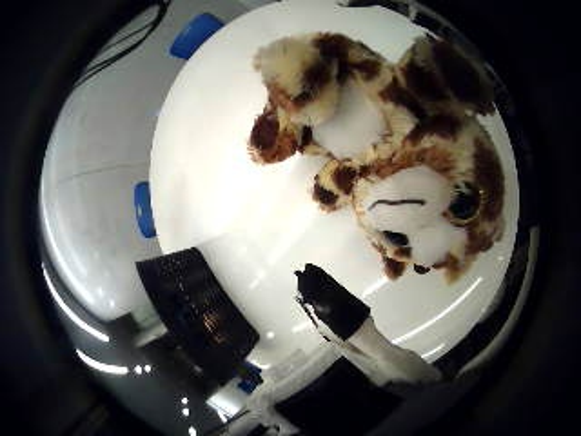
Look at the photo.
If I'm looking through this camera, how far away is pixel <278, 291>? Roughly is fine.
17 cm.
If I'm looking through this camera, how far away is pixel <260, 168>? Roughly is fine.
15 cm.
If I'm looking through this camera, how far away is pixel <289, 168>? Roughly is fine.
13 cm.
If I'm looking through this camera, how far away is pixel <187, 257>? Roughly is fine.
23 cm.
